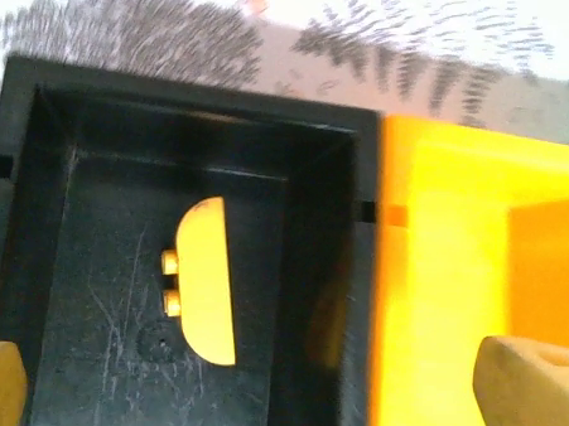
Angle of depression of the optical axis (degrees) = 73
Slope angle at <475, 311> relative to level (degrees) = 1
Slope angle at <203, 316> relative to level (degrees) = 0
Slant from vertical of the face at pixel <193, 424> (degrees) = 89
